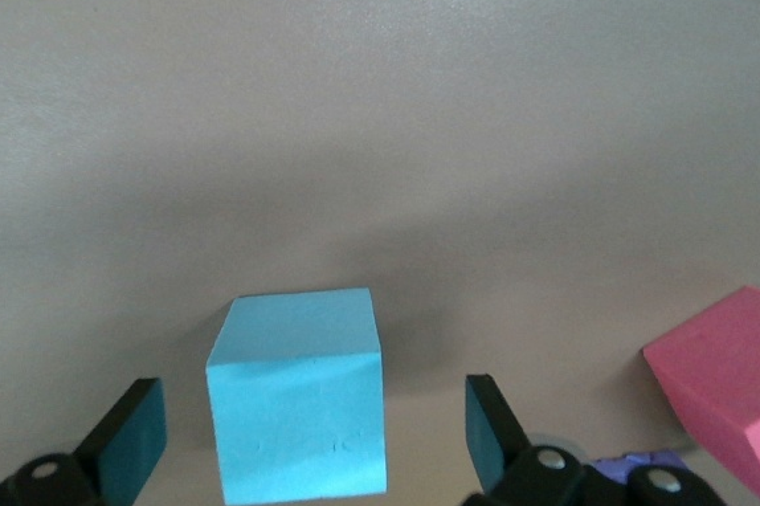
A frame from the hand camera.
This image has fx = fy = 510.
Does the red block at (718, 383) have to move left or right to be centred horizontally in the picture?
left

Keeping the red block at (718, 383) where it is, which way must the light blue block at (297, 398) be moved to reach it, right or left?
right

